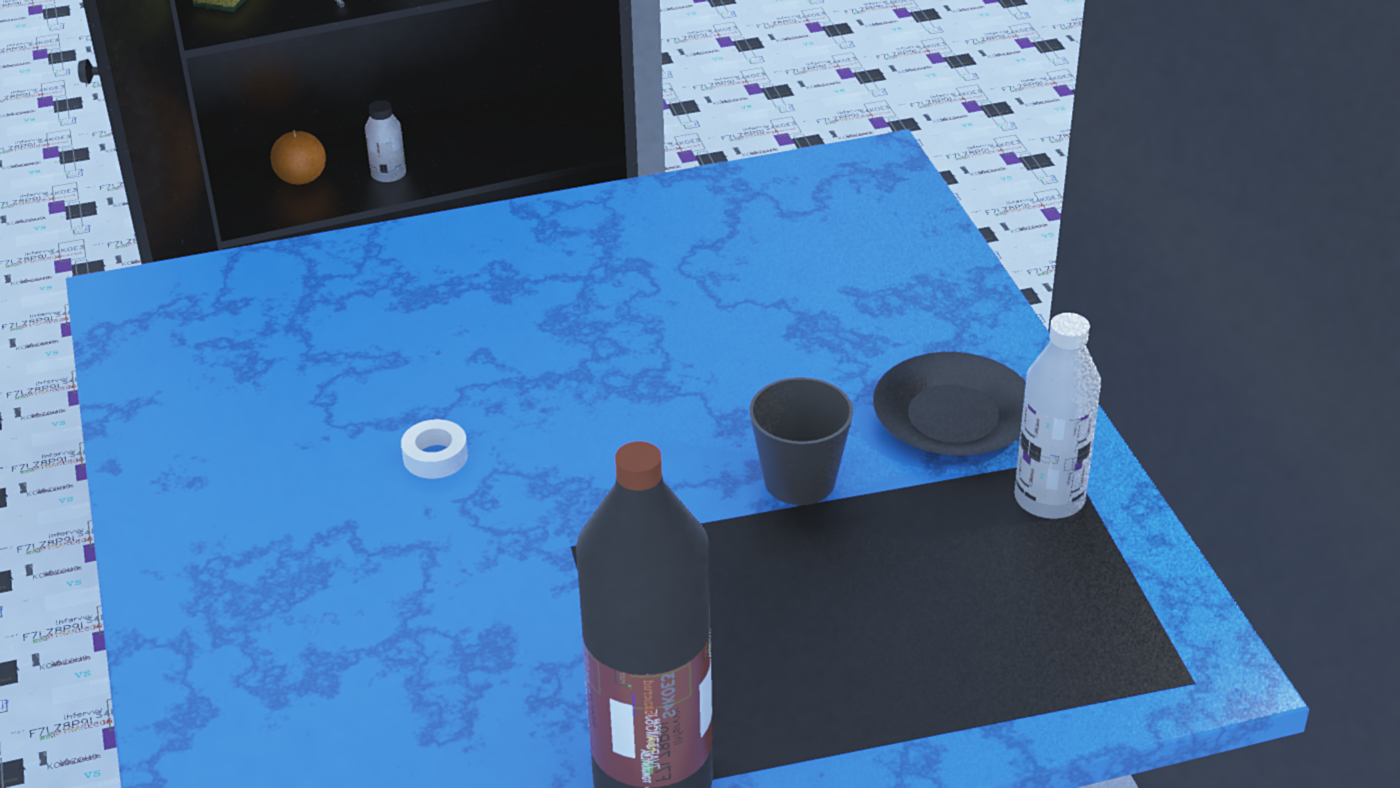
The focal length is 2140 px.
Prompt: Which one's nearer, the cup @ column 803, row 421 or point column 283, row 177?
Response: The cup @ column 803, row 421.

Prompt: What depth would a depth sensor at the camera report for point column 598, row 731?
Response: About 1.49 metres.

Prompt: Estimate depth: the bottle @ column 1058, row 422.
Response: About 1.71 metres.

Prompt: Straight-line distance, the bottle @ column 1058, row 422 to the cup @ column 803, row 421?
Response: About 0.23 metres.

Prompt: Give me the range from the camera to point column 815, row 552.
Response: About 1.74 metres.

